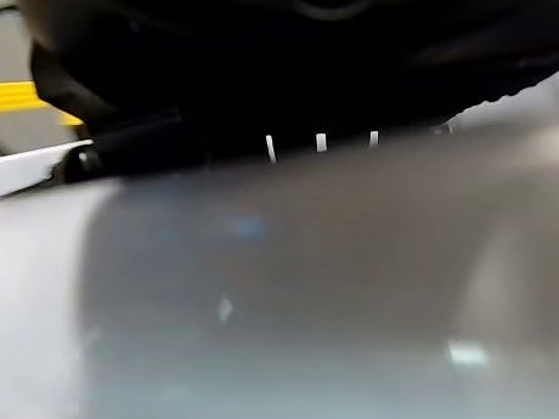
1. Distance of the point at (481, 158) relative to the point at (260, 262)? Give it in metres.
0.050 m
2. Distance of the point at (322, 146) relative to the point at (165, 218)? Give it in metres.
0.036 m
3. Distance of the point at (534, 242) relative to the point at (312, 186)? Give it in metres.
0.044 m
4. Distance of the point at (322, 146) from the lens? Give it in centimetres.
7.6 cm
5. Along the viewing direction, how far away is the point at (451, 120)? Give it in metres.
0.071 m
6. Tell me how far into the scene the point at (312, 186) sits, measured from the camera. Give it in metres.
0.082 m
